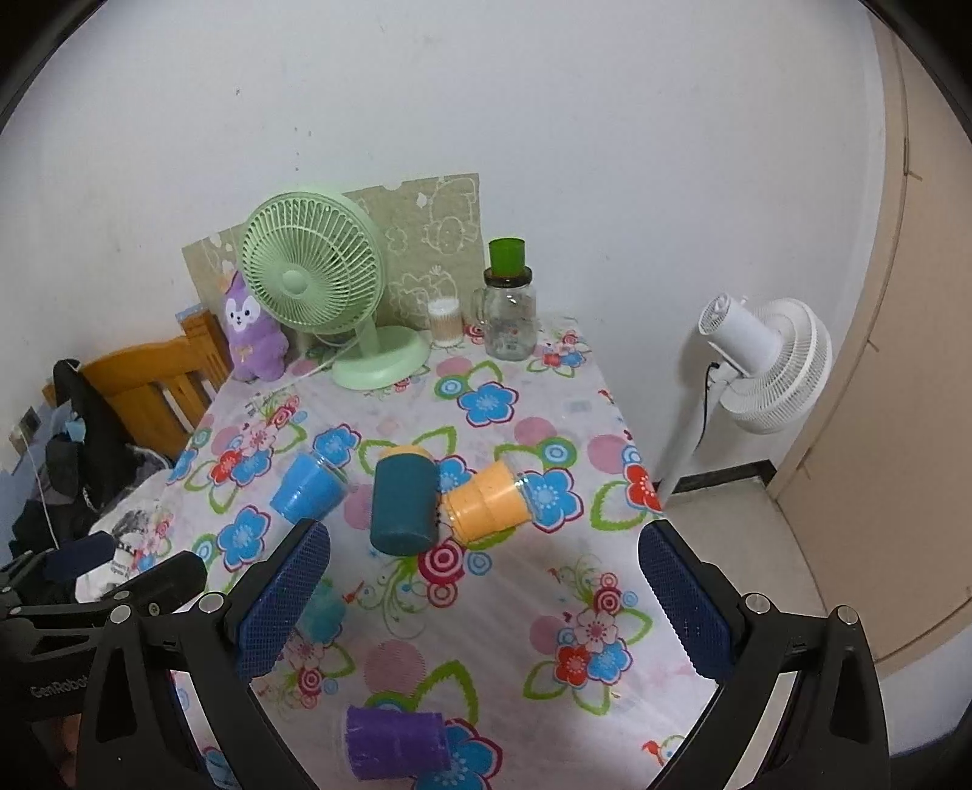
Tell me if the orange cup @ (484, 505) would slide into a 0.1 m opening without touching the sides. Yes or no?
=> Yes.
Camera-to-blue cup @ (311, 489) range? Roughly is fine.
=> About 0.37 m.
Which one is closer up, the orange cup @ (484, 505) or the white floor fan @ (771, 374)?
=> The orange cup.
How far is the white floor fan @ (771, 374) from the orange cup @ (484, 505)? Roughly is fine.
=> About 0.58 m.
